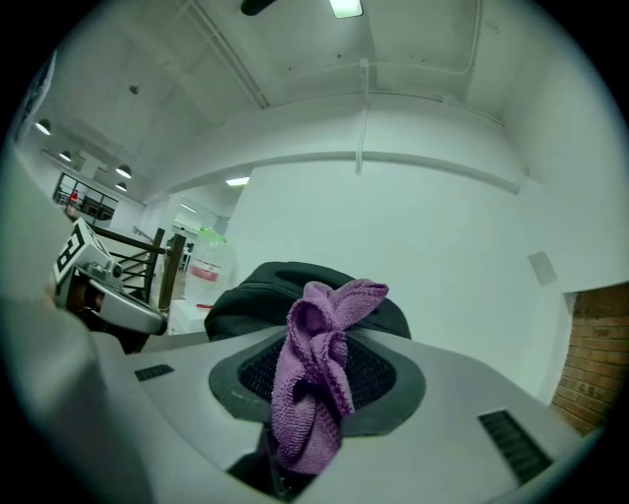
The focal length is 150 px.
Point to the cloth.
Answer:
(314, 379)

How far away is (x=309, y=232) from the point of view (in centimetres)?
91.2

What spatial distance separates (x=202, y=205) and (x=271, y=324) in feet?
17.327

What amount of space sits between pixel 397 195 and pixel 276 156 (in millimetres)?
1075

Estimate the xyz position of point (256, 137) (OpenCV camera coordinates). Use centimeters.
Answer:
(-74.7, -140.8, 144.9)

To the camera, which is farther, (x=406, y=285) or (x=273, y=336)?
(x=406, y=285)

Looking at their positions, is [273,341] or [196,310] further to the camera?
[196,310]

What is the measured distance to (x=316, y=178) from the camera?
39.70 inches

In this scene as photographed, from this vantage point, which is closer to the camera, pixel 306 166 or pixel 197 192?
pixel 306 166

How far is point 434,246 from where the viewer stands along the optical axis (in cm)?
66.8

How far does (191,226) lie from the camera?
368.0 cm

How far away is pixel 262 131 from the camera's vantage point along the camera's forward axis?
1442 millimetres

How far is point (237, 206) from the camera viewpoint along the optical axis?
121.5 cm

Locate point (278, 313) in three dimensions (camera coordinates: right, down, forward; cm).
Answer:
(-4.9, 7.5, 17.6)

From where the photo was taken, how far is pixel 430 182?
75.0cm

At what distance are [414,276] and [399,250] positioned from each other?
15.2cm

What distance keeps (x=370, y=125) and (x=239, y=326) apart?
4.882 feet

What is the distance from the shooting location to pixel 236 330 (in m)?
0.163
